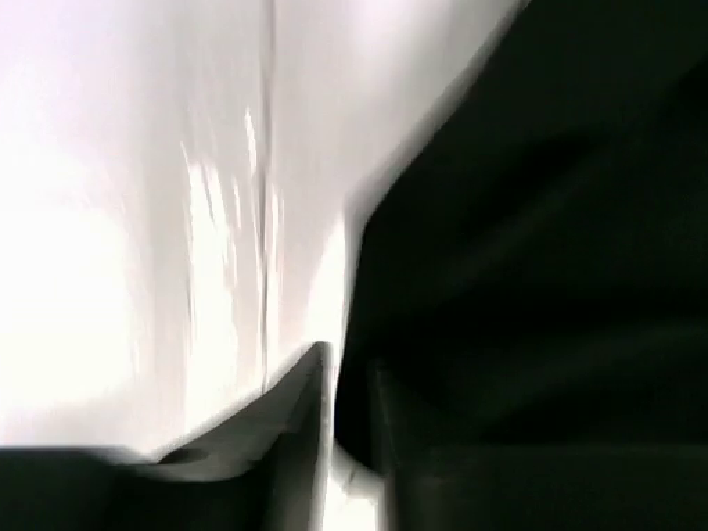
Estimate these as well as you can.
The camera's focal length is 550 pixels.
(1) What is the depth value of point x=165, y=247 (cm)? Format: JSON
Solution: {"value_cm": 22.6}
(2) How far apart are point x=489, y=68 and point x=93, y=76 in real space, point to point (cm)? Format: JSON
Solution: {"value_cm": 15.2}
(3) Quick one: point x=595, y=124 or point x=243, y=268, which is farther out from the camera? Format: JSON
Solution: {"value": "point x=243, y=268"}
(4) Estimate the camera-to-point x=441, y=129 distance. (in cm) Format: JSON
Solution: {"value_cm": 18.3}
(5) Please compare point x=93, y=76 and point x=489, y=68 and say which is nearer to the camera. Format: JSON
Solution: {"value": "point x=489, y=68"}
